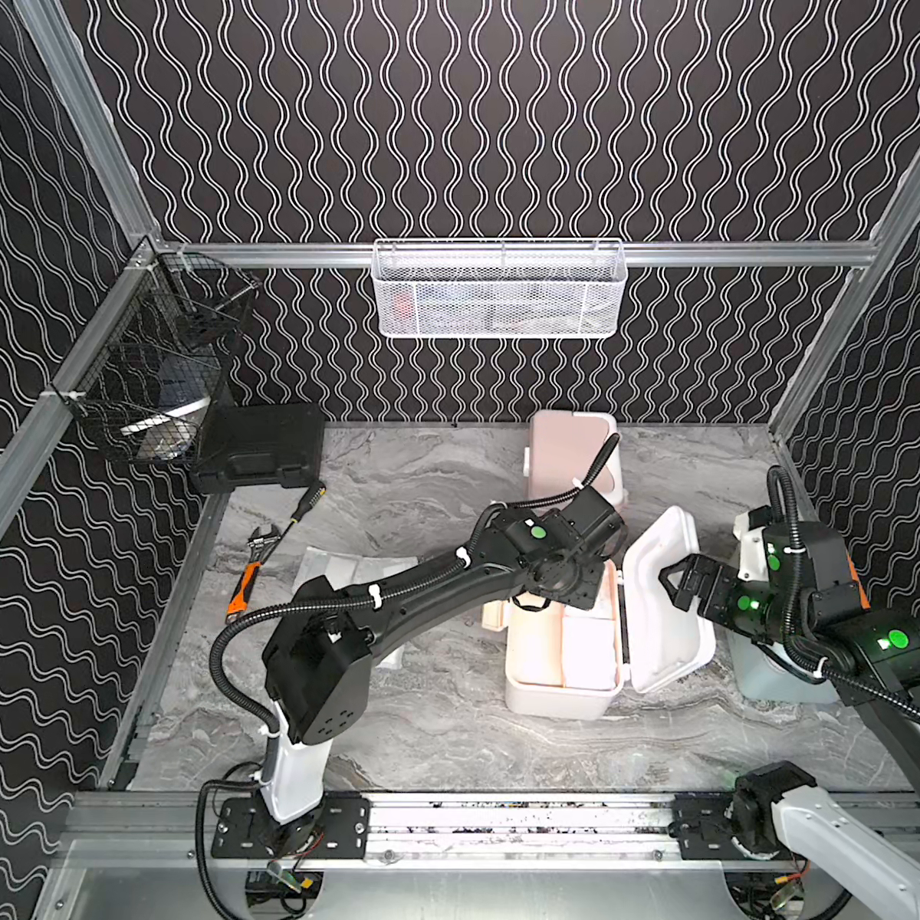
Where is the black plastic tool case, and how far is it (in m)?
(251, 448), 1.125 m
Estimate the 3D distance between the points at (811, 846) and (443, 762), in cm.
45.5
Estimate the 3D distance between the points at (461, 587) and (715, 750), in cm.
54.5
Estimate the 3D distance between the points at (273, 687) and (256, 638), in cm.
45.0
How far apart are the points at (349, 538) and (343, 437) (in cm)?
25.8
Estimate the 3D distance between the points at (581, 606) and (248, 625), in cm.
43.6
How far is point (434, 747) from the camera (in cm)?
82.6
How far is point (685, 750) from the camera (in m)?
0.83
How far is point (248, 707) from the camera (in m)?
0.50
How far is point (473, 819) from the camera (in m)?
0.79
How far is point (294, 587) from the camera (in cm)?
99.2
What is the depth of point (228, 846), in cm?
74.9
